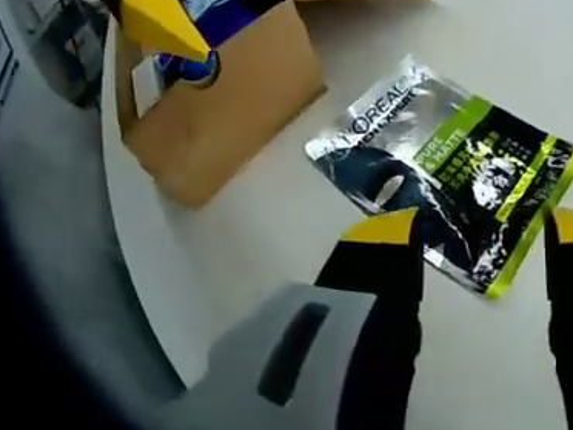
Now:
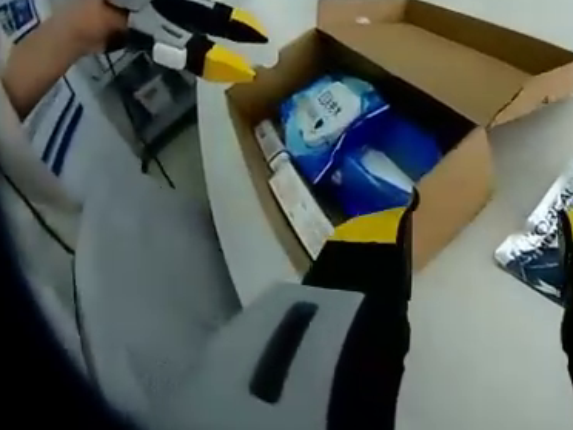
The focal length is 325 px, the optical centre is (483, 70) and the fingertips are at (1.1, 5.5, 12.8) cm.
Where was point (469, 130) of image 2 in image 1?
[278, 2]
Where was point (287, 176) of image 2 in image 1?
[145, 66]
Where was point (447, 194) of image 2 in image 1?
[257, 73]
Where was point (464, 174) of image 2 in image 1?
[272, 50]
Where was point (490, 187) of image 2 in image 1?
[314, 78]
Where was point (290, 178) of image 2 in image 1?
[147, 67]
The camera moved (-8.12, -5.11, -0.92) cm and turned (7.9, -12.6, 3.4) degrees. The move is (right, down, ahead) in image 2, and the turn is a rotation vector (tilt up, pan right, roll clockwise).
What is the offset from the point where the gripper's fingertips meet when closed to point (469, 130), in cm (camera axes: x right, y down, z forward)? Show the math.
Same point in image 1: (278, 2)
Lens distortion: too large to triangulate
Estimated depth ≈ 22.7 cm
Right of the camera = (x - centre x) * depth / focal length = (469 - 483) * 22.7 / 325 = -1.0 cm
Down from the camera = (y - centre y) * depth / focal length = (130 - 70) * 22.7 / 325 = 4.2 cm
From the fingertips = (right, down, depth) - fingertips = (-1.0, 4.2, 22.7) - (1.1, 5.5, 12.8) = (-2.1, -1.3, 9.9) cm
Between the fingers? no
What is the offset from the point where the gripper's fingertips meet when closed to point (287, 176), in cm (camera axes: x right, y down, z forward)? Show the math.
Same point in image 1: (145, 66)
Lens distortion: too large to triangulate
Estimated depth ≈ 22.8 cm
Right of the camera ≈ -16.5 cm
Down from the camera ≈ 9.0 cm
From the fingertips = (right, down, depth) - fingertips = (-16.5, 9.0, 22.8) - (1.1, 5.5, 12.8) = (-17.6, 3.5, 10.0) cm
Between the fingers? no
